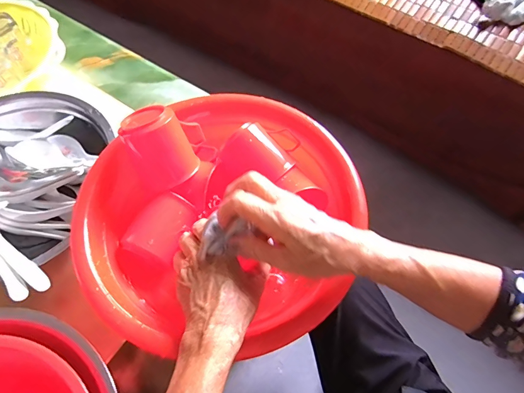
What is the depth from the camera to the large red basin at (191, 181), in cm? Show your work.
Edges: (71, 227), (368, 227)
True span across the view ≈ 33.5 cm
Apparent span = 368 − 71 = 297 px
Focal length ≈ 360 px
Depth = focal length × true span ÷ apparent span = 360 × 33.5 ÷ 297 = 40.6 cm
